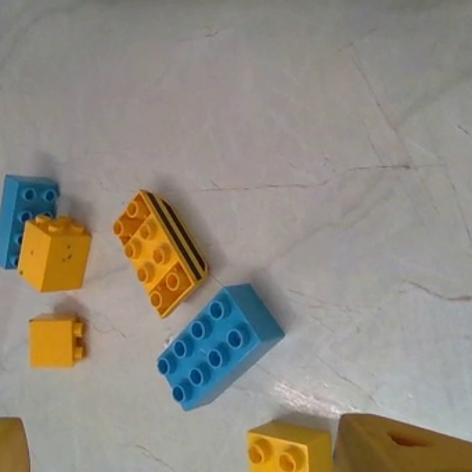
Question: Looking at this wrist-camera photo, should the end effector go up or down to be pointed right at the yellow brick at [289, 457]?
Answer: down

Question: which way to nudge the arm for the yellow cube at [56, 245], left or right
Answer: left

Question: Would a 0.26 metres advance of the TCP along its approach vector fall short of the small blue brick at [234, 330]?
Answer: no

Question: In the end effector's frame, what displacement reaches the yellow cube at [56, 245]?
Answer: 0.074 metres to the left, then 0.080 metres down, then 0.236 metres forward

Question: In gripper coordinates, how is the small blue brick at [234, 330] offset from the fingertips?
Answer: 0.026 metres to the right, then 0.071 metres down, then 0.134 metres forward

